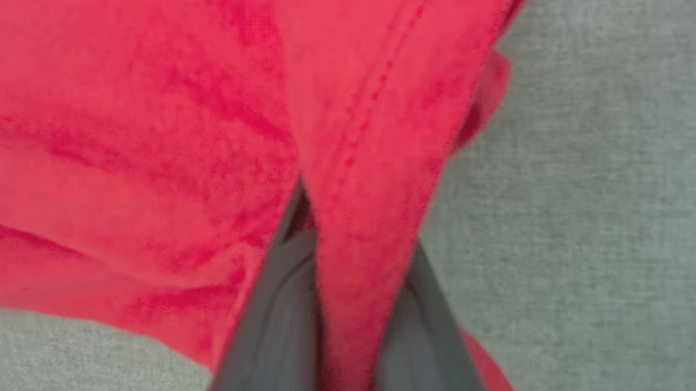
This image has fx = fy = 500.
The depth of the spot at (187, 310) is 15.5 centimeters.
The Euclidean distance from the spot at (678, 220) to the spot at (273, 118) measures 10.8 centimeters.
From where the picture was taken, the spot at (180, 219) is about 14.4 centimeters away.
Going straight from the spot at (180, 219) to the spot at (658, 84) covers 13.3 centimeters.
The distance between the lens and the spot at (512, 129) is 13.1 centimeters.
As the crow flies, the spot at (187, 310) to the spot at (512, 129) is 10.9 centimeters.
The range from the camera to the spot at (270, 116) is 13.3 centimeters.
